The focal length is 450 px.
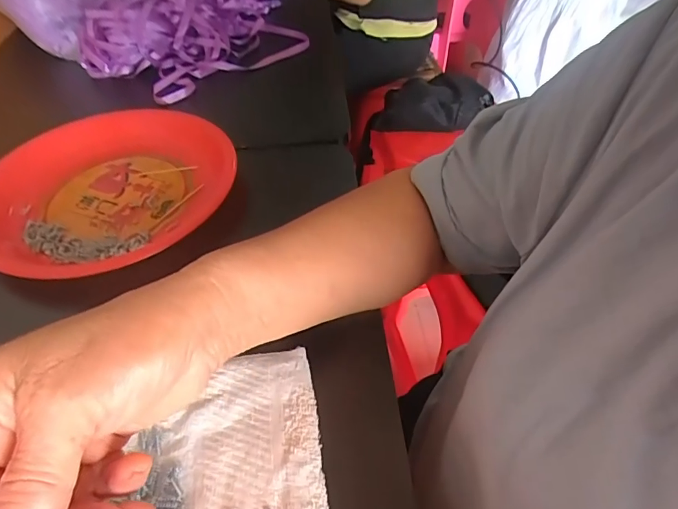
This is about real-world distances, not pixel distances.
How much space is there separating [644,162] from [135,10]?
1.966 feet

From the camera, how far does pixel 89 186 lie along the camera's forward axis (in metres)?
0.46

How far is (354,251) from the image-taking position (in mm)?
292

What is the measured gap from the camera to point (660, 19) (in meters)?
0.19

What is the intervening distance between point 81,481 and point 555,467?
22.5 centimetres

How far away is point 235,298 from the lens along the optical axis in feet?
0.78

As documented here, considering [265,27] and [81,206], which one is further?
[265,27]

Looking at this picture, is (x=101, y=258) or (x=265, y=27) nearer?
(x=101, y=258)

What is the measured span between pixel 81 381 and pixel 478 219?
0.23 meters

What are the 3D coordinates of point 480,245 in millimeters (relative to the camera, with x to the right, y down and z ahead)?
(100, -7, 307)

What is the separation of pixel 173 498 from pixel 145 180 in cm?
30.8

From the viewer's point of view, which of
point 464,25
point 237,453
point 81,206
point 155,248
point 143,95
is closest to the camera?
point 237,453

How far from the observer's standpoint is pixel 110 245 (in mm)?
396

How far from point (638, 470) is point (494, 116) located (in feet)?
0.74

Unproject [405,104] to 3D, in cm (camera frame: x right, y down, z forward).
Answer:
(14.5, -32.0, 94.4)

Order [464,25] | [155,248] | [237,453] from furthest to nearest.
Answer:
[464,25] > [155,248] > [237,453]

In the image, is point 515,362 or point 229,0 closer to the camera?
point 515,362

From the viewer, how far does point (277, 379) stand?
0.30m

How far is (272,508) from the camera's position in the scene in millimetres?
252

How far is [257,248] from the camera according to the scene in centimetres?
25.8

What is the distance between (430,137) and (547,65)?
0.65m

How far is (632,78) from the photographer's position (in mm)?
199

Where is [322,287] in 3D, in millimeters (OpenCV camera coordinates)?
(-10, 20, 277)
